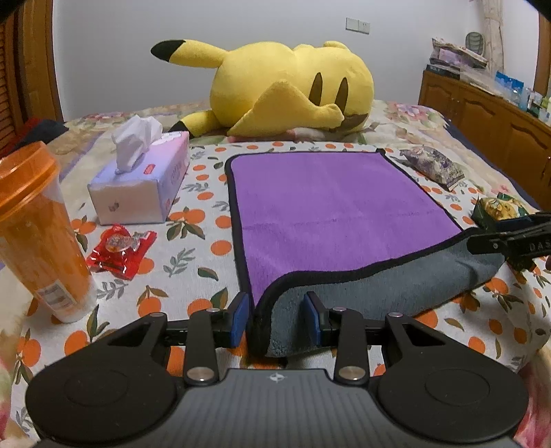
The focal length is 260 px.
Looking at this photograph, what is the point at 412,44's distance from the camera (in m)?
1.254

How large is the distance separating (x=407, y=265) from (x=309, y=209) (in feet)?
0.423

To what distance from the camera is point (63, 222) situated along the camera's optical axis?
0.136 meters

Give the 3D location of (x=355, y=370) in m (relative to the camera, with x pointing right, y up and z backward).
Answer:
(0.021, -0.036, -0.060)

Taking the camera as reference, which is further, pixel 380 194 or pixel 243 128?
pixel 243 128

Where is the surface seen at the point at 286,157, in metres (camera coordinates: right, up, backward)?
(0.013, 0.131, -0.401)

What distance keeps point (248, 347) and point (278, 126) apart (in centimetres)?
43.0

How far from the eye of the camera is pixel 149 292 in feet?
0.644

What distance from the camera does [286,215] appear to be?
281 mm

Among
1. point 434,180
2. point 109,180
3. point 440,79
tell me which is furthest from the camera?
point 440,79

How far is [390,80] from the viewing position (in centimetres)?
145.3

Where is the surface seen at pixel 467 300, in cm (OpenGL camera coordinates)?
(19.2, -6.3, -20.3)

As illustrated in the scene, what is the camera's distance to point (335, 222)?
27.9 centimetres

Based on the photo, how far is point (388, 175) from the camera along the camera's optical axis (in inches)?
15.00

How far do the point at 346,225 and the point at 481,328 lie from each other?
0.605ft

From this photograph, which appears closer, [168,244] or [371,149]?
[168,244]

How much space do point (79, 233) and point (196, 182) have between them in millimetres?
174

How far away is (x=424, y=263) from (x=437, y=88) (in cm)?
184.1

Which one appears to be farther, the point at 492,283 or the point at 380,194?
the point at 380,194

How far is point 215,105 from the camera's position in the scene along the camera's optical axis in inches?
19.52

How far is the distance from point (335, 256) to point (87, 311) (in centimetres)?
23.3

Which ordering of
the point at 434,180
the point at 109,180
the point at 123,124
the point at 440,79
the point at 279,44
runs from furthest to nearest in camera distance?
the point at 440,79 > the point at 279,44 > the point at 434,180 > the point at 109,180 > the point at 123,124

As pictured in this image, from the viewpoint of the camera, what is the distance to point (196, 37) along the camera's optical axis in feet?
3.604
